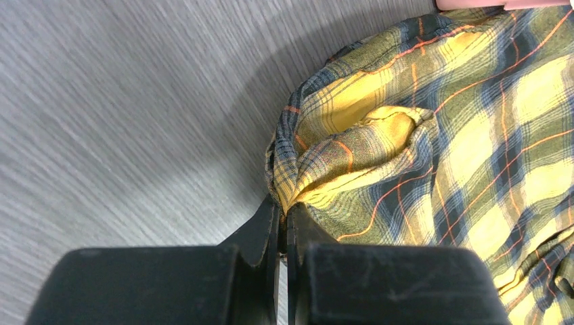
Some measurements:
<question>What is the distance between the camera and pixel (41, 82)?
a. 6.5 cm
b. 21.9 cm
c. 3.5 cm
d. 11.9 cm</question>
<answer>d</answer>
<question>Depth check: which is nearer the camera, pixel (91, 96) or pixel (403, 131)?
a. pixel (403, 131)
b. pixel (91, 96)</question>
<answer>b</answer>
<question>How far back from the lens is pixel (80, 130)?
a. 28.3 cm
b. 13.1 cm
c. 61.2 cm</question>
<answer>b</answer>
<question>Pixel (189, 218) is how far from the camera?
a. 25.9 cm
b. 16.8 cm</question>
<answer>b</answer>
